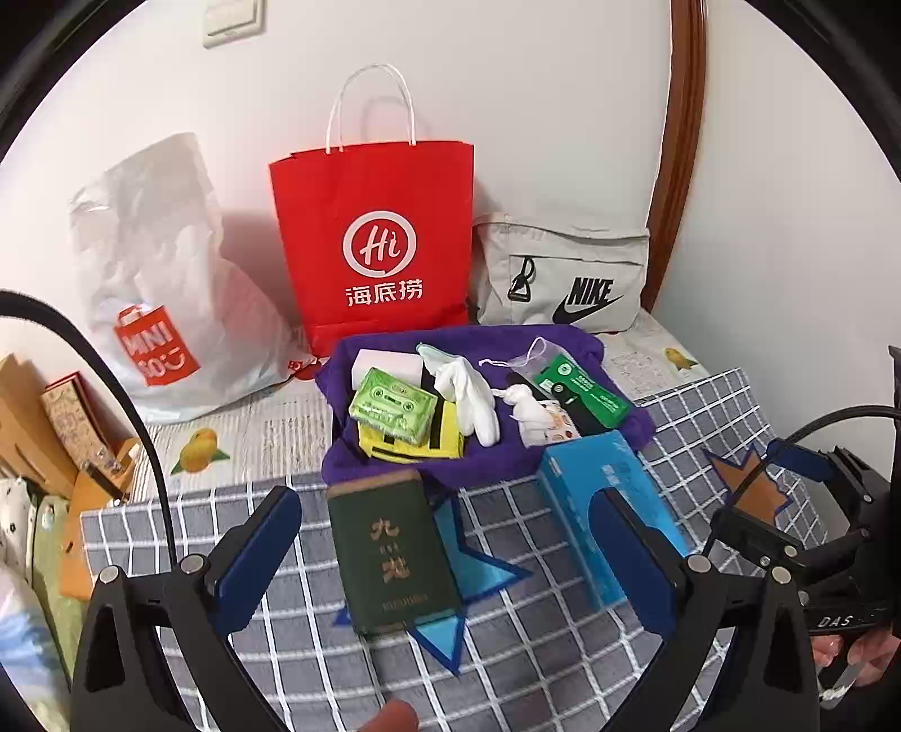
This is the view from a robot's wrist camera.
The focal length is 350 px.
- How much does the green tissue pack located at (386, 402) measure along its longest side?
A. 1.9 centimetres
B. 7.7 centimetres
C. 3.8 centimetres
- B
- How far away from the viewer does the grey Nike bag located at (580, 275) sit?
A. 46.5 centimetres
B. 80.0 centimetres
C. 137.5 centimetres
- A
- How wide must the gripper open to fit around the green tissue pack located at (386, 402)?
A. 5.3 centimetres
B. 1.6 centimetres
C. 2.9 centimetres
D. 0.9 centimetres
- A
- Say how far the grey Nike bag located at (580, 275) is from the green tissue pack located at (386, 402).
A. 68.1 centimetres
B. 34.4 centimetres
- B
